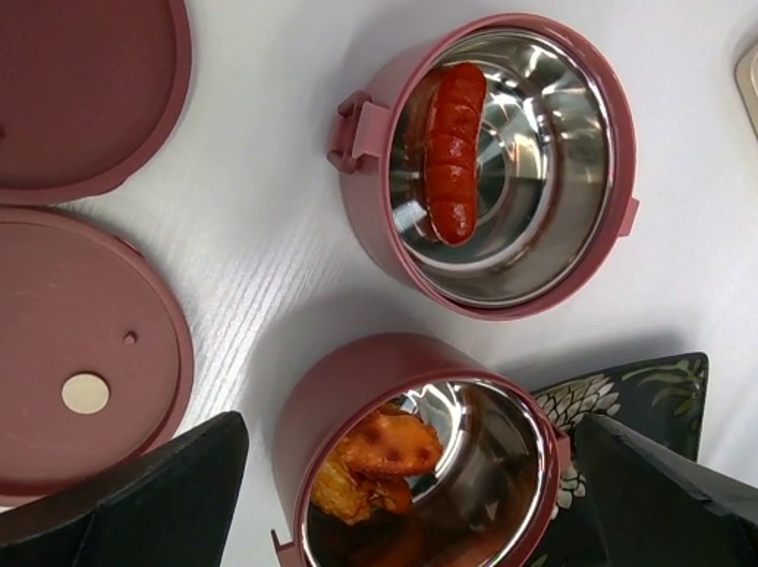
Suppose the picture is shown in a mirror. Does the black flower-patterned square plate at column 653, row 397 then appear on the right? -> no
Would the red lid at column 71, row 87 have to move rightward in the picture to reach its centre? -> yes
